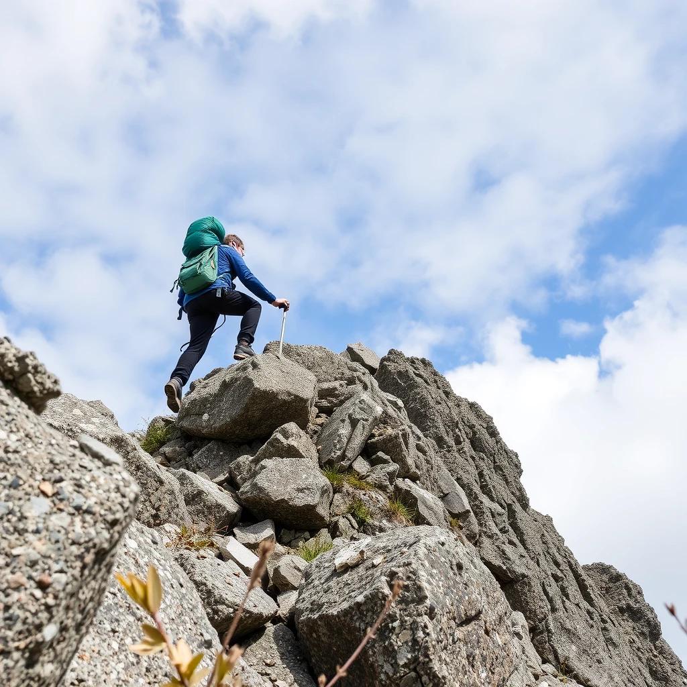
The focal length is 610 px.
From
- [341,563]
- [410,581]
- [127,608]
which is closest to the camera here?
[127,608]

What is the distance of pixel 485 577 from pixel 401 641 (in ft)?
5.91

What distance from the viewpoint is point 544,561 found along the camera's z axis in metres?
13.8

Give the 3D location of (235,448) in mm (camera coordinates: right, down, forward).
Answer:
(-1913, 1865, 10875)

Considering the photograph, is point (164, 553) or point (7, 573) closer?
point (7, 573)

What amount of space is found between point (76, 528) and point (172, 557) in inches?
138

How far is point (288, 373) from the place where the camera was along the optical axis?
11.1 metres

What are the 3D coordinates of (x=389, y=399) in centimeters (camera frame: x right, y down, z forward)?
(109, 133, 1450)

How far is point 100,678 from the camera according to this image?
3848 millimetres

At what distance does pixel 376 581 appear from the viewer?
5430mm

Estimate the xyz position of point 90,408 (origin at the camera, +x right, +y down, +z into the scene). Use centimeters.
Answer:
(-334, 85, 807)

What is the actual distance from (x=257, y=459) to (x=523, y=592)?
612 centimetres

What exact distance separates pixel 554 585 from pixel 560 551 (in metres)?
2.33

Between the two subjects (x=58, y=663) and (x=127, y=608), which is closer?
(x=58, y=663)

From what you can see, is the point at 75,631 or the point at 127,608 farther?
the point at 127,608

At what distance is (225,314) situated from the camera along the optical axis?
12.5 m

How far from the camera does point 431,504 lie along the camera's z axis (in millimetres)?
10977

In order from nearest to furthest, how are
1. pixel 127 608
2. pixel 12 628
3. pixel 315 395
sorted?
pixel 12 628
pixel 127 608
pixel 315 395

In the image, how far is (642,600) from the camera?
1570cm

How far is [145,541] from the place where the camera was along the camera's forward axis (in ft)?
17.5

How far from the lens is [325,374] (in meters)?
13.9

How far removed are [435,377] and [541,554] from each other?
18.7ft

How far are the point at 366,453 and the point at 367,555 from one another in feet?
17.2
